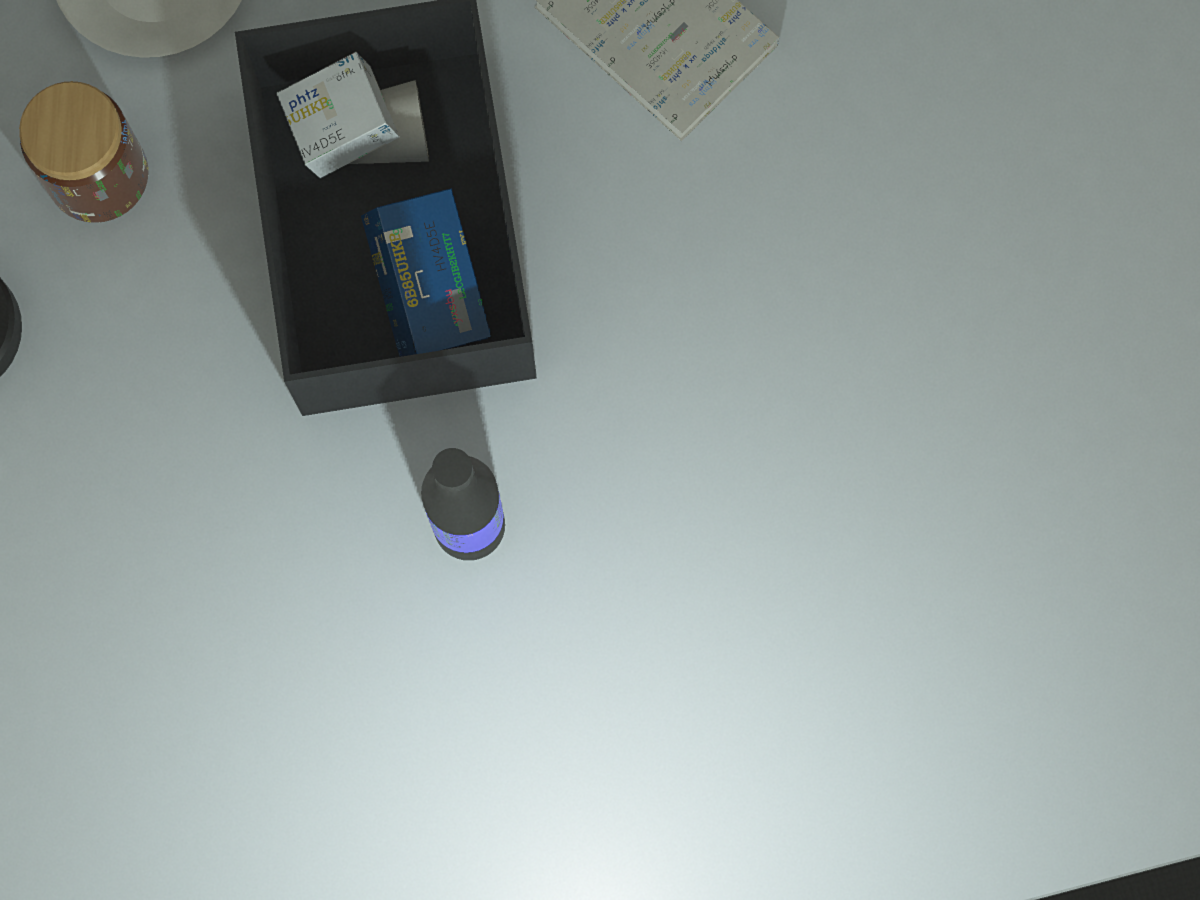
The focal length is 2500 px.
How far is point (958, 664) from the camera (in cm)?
206.0
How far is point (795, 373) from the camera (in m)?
2.11
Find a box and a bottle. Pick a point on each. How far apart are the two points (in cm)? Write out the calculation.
Box: at (426, 274), depth ≈ 203.2 cm
Bottle: at (463, 505), depth ≈ 191.5 cm
Difference across the image ≈ 18.8 cm
Depth difference = 203.2 - 191.5 = 11.7 cm
Straight-line distance = sqrt(difference across the image^2 + depth difference^2) = sqrt(18.8^2 + 11.7^2) = 22.1 cm
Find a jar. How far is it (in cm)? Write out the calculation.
Pixel: (83, 151)
Opposite edges: (40, 180), (127, 122)
Size in the image = sqrt((127 - 40)^2 + (180 - 122)^2) = 105 px
Physical size ≈ 8.5 cm
Depth = focal length * physical size / size in the image = 2500 * 8.5 / 105 = 202.4 cm
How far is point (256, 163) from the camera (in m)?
2.03
